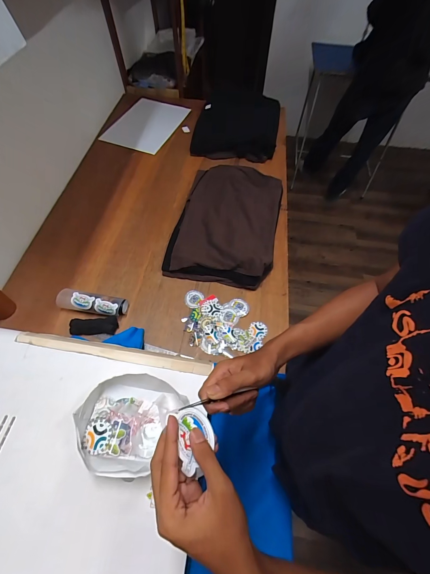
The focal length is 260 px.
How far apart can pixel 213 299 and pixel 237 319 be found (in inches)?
3.72

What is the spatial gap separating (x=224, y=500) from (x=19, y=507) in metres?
0.40

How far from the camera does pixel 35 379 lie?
52.4 cm

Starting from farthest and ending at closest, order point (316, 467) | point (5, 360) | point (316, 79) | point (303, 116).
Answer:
point (303, 116) > point (316, 79) > point (5, 360) > point (316, 467)

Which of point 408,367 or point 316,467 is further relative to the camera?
point 316,467

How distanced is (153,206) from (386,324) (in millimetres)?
872

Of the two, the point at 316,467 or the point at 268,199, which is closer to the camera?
the point at 316,467

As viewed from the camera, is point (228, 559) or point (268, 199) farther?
point (268, 199)

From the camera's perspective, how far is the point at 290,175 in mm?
2211

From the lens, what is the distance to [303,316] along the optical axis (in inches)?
63.73

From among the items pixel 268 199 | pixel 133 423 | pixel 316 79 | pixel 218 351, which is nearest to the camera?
pixel 133 423

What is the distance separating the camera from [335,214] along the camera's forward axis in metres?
2.10

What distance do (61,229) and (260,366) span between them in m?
0.90

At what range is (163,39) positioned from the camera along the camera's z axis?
5.789ft

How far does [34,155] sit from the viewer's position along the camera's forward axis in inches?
38.08

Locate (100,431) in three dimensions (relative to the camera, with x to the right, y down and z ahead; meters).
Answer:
(-0.205, 0.259, 0.469)

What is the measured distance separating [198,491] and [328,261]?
5.968 ft

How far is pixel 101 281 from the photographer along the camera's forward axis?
0.83 meters

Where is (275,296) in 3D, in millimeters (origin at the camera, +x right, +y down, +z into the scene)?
(190, 31, 829)

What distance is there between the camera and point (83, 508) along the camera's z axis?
17.38 inches

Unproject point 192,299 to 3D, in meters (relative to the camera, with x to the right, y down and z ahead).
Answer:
(-0.068, 0.038, 0.811)

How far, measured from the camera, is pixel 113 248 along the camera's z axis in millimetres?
912

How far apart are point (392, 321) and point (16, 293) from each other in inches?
37.57
